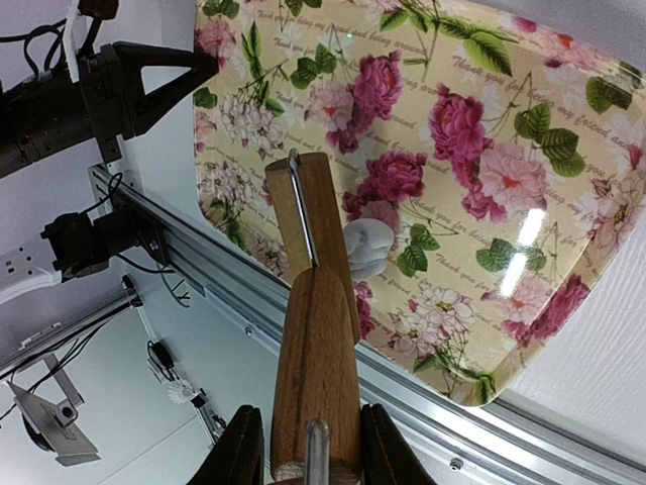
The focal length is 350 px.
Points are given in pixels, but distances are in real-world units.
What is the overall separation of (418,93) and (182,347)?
0.63 m

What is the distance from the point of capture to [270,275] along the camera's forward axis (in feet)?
1.03

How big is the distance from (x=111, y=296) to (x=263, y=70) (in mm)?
699

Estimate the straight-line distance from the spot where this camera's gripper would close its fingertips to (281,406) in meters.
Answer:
0.01

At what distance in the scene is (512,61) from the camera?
4.66 inches

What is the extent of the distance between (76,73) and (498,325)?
0.30 meters

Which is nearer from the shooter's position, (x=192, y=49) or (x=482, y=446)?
(x=482, y=446)

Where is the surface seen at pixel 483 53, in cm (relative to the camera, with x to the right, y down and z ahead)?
(7.4, -8.4, 12.5)

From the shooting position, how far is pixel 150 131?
0.37 m

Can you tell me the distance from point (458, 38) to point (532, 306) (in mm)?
138

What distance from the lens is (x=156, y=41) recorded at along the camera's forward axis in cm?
29.0

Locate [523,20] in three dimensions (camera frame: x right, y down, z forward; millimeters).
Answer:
(87, -93, 107)

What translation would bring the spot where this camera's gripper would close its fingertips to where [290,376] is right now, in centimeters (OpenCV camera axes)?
(-1.0, -1.3, 0.2)

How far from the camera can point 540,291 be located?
0.497ft

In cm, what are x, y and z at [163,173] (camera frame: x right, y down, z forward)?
(-18.6, -8.5, 39.1)

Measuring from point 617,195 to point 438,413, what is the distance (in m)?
0.19

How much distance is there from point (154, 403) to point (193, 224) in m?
1.34

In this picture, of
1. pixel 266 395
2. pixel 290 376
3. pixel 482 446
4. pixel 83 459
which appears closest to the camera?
pixel 290 376

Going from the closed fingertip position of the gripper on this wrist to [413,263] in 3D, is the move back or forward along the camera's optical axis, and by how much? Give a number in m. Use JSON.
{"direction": "forward", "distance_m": 0.105}

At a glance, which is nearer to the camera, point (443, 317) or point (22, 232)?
point (443, 317)

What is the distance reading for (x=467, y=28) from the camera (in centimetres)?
12.4

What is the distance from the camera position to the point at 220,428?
28.43 inches

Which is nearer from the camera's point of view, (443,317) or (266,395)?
(443,317)

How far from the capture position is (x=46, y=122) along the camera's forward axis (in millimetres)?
178

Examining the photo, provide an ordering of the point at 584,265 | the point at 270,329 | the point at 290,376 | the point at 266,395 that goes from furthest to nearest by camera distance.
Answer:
the point at 266,395 → the point at 270,329 → the point at 584,265 → the point at 290,376

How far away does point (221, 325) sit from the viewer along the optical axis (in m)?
0.43

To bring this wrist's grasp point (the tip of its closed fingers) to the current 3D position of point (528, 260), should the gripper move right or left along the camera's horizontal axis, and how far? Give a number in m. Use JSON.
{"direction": "right", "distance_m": 0.103}
